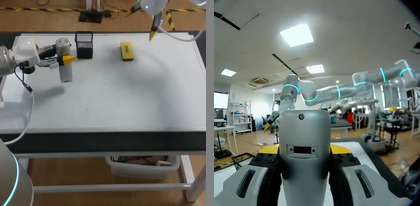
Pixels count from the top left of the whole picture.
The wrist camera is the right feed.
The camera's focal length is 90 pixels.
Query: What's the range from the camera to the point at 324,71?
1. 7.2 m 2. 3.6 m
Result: 2.
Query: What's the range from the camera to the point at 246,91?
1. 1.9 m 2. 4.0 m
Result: 2.
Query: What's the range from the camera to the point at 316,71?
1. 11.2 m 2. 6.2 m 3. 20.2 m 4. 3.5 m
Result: 4.
